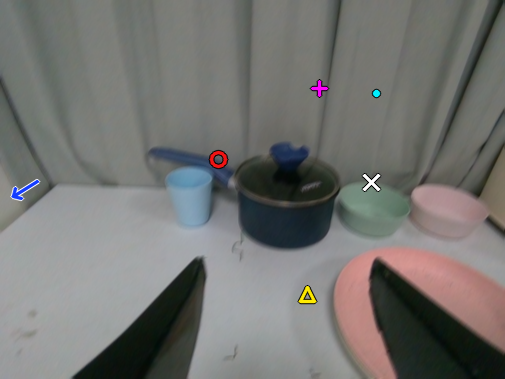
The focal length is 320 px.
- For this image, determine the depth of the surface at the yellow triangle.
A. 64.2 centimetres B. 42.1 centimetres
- B. 42.1 centimetres
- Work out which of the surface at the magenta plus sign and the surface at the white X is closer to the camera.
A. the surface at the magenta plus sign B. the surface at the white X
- A. the surface at the magenta plus sign
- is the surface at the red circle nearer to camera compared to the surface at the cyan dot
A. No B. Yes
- A. No
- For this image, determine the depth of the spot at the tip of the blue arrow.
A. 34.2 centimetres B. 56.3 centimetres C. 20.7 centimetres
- B. 56.3 centimetres
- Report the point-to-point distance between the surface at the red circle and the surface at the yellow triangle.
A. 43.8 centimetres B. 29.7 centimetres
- B. 29.7 centimetres
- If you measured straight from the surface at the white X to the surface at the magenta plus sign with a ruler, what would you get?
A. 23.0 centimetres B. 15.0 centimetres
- A. 23.0 centimetres
